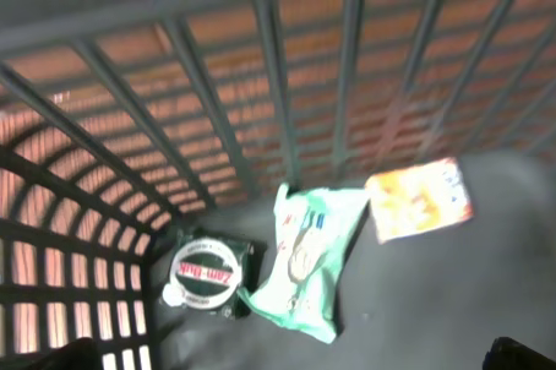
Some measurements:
Input: Suppose the frame were flipped horizontally; would the dark Zam-Buk packet at x=211, y=259 then be leftward of the pale green wipes pack?
Output: no
Input: A point further along the ray from the dark Zam-Buk packet at x=211, y=259 past the pale green wipes pack lies on which side of the pale green wipes pack, left or right?
Output: right
